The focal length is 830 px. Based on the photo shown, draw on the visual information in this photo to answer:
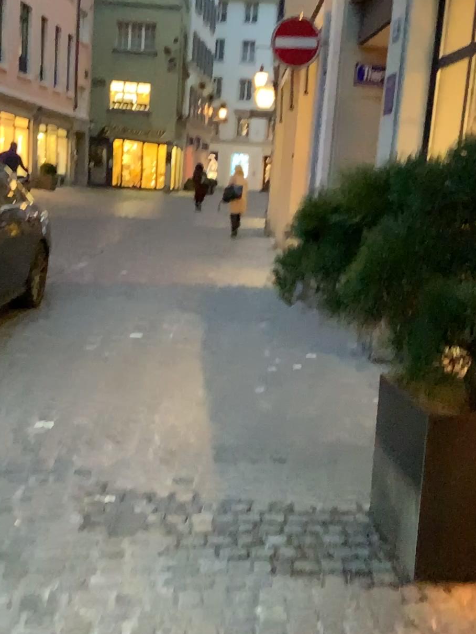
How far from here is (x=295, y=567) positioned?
2.91 meters

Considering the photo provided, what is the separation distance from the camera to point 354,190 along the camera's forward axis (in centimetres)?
290

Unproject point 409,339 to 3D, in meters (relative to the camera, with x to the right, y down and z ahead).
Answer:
(0.50, 0.07, 2.43)

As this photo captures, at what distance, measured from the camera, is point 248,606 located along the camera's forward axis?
262 cm

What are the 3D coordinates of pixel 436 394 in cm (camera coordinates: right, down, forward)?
(58, 22, 239)

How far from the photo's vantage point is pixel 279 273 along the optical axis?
2.87 meters

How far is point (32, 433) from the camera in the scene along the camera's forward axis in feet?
14.1

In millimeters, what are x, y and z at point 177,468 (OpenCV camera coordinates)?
(-280, 711, 3876)

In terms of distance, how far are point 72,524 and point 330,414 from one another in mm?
2082

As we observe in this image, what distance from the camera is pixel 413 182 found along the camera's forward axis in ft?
8.69

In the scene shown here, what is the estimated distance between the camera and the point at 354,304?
2.56m

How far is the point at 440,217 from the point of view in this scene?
254 cm

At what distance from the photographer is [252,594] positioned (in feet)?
8.86
